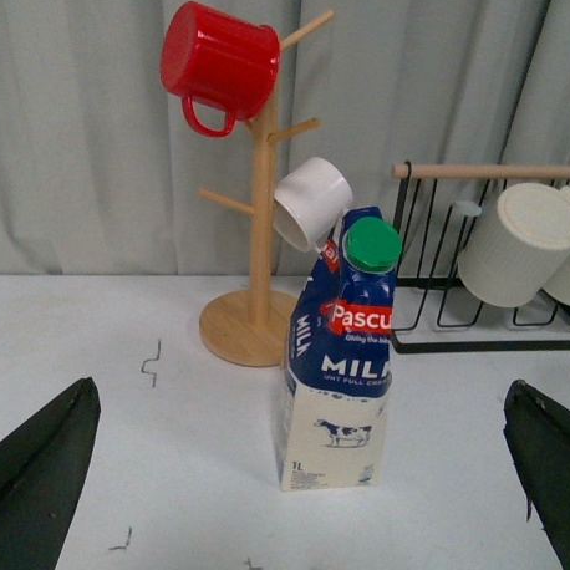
Any idea how wide the green cap is (cm)? Answer: About 3.1 centimeters
how wide is the small white mug at (x=525, y=234), more than 17 centimeters? Return a boolean. Answer: False
Work out how long the small white mug at (x=525, y=234) is. Answer in cm. Answer: About 12.6 centimeters
Find the depth of the cup at (x=220, y=59). Answer in cm. Answer: About 35.2 centimeters
